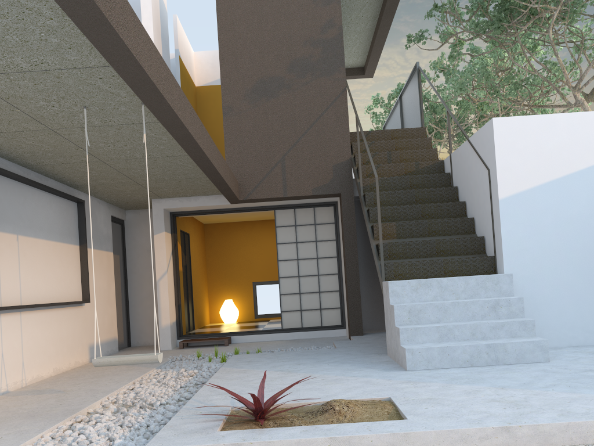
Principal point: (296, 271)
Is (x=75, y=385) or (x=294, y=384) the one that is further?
(x=75, y=385)

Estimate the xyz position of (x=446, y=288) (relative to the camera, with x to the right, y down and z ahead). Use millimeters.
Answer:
(1388, 157, 4760)

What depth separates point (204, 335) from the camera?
25.4 feet

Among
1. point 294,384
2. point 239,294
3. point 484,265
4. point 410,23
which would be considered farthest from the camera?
point 410,23

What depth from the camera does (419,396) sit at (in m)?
3.22

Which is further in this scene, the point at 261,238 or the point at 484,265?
the point at 261,238

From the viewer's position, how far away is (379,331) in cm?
746

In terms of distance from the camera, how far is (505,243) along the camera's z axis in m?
4.92

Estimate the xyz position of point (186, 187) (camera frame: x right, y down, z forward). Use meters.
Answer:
(-1.45, -1.10, 6.73)

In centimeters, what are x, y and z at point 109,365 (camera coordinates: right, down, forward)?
(-132, 66, 360)

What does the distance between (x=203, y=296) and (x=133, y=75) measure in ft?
24.2

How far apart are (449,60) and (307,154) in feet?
10.2

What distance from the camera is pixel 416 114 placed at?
7.98 metres

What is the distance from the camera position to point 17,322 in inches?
193

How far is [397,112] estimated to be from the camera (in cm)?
935

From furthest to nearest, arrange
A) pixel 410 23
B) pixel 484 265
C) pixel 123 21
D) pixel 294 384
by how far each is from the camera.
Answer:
pixel 410 23
pixel 484 265
pixel 294 384
pixel 123 21

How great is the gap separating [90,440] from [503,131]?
4.43 metres

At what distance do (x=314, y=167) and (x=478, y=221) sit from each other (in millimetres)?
2511

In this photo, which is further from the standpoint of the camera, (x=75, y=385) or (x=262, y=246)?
(x=262, y=246)

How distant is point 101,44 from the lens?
2.49 meters

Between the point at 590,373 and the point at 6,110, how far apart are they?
453cm

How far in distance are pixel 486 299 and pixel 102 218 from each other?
17.3ft

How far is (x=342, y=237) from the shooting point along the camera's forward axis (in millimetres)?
7322
